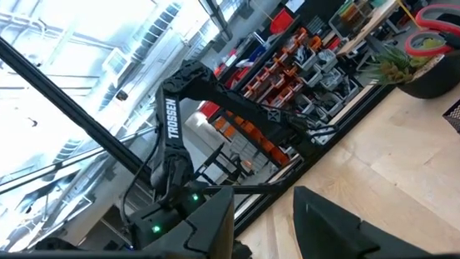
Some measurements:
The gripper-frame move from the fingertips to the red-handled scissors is 246 millimetres to the right, 85 millimetres up and 275 millimetres forward.
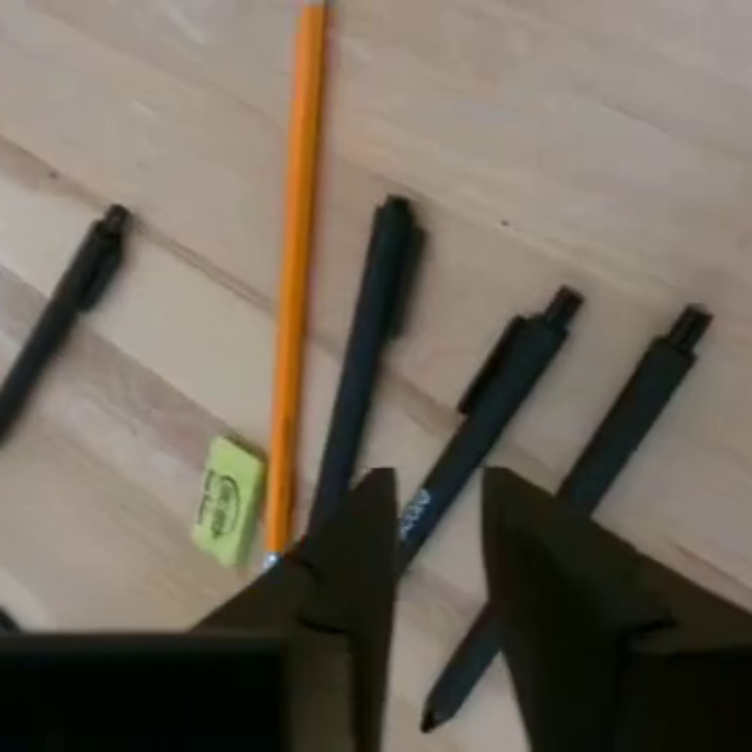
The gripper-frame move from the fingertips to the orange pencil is 27 millimetres to the left, 58 millimetres up and 94 millimetres forward.
